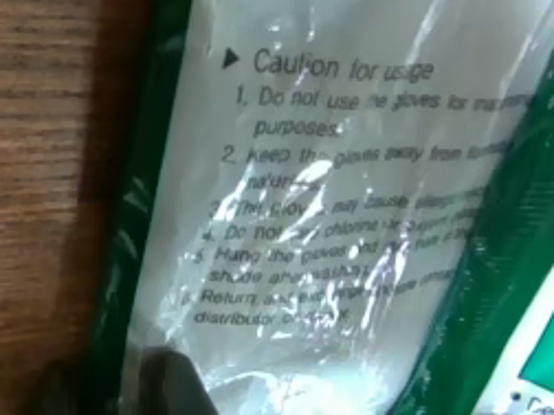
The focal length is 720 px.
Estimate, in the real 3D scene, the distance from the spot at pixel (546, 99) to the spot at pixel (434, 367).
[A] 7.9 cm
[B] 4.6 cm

B

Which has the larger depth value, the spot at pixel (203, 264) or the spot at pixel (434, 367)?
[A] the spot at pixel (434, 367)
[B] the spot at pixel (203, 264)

A

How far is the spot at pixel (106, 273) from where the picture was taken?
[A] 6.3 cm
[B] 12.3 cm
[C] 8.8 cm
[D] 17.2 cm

C

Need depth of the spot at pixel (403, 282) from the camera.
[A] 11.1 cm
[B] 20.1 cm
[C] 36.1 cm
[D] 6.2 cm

A

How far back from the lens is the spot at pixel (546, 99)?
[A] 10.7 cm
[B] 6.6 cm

A

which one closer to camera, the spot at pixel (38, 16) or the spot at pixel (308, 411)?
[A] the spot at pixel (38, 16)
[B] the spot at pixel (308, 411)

A

